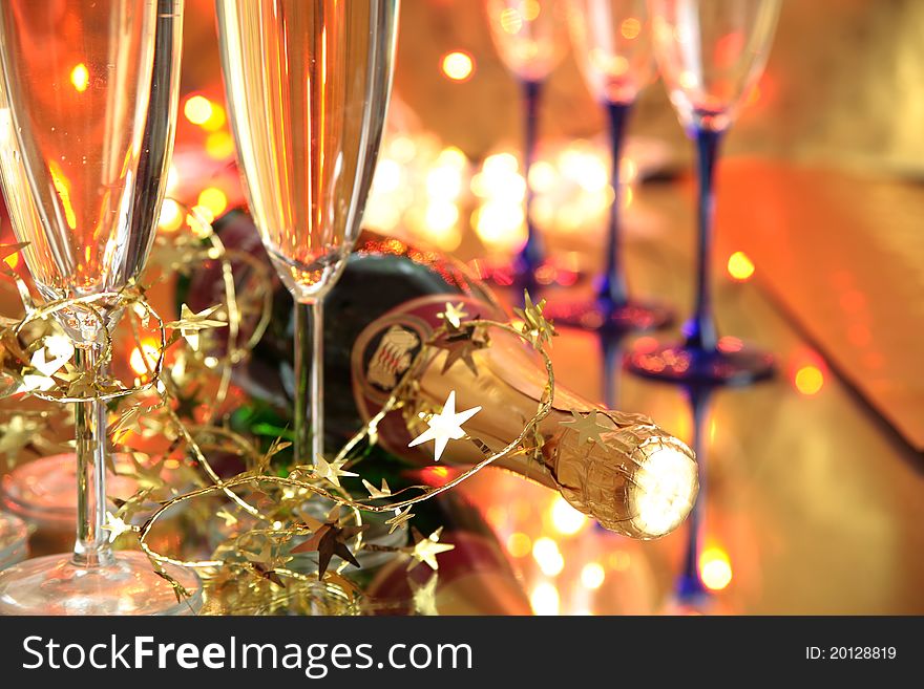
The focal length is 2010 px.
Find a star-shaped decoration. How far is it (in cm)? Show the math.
Position in the image: (331, 541)
Opposite edges: (292, 552), (368, 524)
Apparent size = sqrt((368 - 292)^2 + (552 - 524)^2) = 81 px
True size: about 2.4 cm
Depth = focal length * true size / apparent size = 2010 * 2.4 / 81 = 59.6 cm
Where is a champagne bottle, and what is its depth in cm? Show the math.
Position in the image: (484, 379)
Opposite edges: (207, 265), (690, 504)
Apparent size = sqrt((690 - 207)^2 + (504 - 265)^2) = 539 px
True size: about 18.7 cm
Depth = focal length * true size / apparent size = 2010 * 18.7 / 539 = 69.7 cm
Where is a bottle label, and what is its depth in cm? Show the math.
Position in the image: (399, 350)
Opposite edges: (357, 407), (447, 294)
Apparent size = sqrt((447 - 357)^2 + (407 - 294)^2) = 144 px
True size: about 5.3 cm
Depth = focal length * true size / apparent size = 2010 * 5.3 / 144 = 74.0 cm
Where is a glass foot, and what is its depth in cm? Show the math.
Position in the image: (700, 363)
Opposite edges: (626, 360), (773, 366)
Apparent size = sqrt((773 - 626)^2 + (366 - 360)^2) = 147 px
True size: about 6.6 cm
Depth = focal length * true size / apparent size = 2010 * 6.6 / 147 = 90.2 cm
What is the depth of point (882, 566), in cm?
66.9
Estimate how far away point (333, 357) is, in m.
0.76
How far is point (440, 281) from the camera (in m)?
0.76
